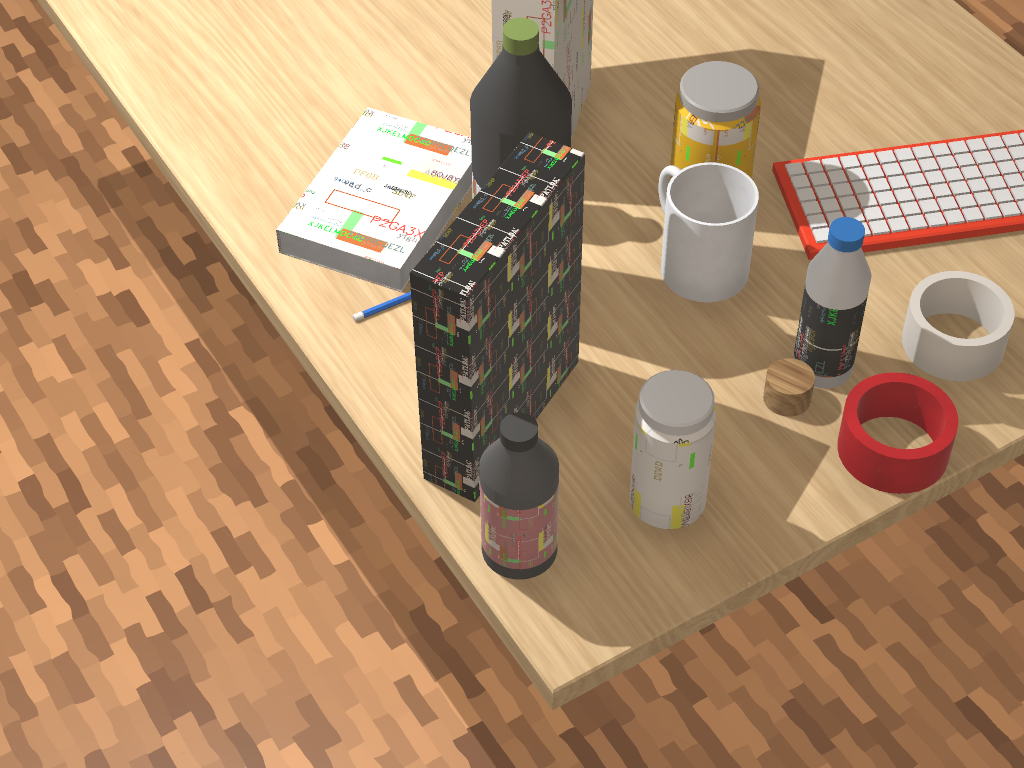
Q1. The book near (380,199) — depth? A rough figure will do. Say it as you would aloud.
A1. Six feet

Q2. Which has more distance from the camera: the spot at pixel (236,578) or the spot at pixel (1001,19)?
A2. The spot at pixel (1001,19)

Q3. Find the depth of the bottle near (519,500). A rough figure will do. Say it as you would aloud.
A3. Five feet

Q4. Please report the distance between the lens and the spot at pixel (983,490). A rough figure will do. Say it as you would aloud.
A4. Eight feet

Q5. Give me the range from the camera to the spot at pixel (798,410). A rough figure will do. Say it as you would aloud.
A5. Five feet

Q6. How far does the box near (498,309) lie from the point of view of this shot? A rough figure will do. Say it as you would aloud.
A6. Five feet

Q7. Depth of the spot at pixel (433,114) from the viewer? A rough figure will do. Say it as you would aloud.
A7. Six feet

